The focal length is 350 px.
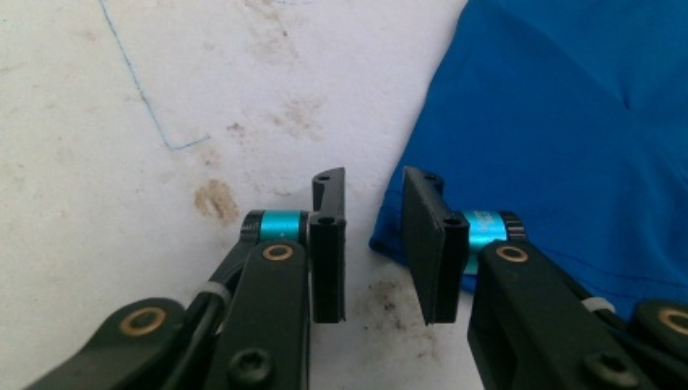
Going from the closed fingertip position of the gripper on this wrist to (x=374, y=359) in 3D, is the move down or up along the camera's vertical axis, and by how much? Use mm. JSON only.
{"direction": "down", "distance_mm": 39}

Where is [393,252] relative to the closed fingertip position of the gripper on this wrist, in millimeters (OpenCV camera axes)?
(6, 11, 0)

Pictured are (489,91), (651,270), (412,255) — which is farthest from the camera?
(489,91)

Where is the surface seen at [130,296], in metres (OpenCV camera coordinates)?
(-0.059, 0.028, 0.096)

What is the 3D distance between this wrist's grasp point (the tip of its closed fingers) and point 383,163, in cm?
2.5

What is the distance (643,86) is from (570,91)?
0.05m

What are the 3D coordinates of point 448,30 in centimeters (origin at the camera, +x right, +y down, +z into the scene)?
(5.1, -8.0, 17.0)

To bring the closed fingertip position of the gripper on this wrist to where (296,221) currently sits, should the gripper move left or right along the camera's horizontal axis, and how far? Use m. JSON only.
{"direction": "left", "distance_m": 0.021}

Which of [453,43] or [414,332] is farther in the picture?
[453,43]

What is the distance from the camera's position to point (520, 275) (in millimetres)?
63

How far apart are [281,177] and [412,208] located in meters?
0.05

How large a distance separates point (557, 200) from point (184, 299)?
0.13 m

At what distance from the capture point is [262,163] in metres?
0.12

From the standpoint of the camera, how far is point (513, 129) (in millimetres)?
143

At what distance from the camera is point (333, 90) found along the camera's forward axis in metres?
0.14

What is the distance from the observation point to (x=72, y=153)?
4.38 inches

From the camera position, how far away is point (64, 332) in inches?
3.53

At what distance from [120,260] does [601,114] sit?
187mm

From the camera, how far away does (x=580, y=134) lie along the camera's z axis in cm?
14.5

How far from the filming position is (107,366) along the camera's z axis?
46 millimetres

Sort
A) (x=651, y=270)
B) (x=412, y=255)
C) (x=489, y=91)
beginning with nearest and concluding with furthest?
(x=412, y=255) < (x=651, y=270) < (x=489, y=91)

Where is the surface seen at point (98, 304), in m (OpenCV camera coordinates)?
(-0.066, 0.029, 0.094)

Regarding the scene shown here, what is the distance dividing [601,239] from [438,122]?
73 mm

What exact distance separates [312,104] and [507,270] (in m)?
0.10

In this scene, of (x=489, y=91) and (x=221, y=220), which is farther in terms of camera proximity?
(x=489, y=91)

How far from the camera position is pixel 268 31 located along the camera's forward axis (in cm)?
15.0
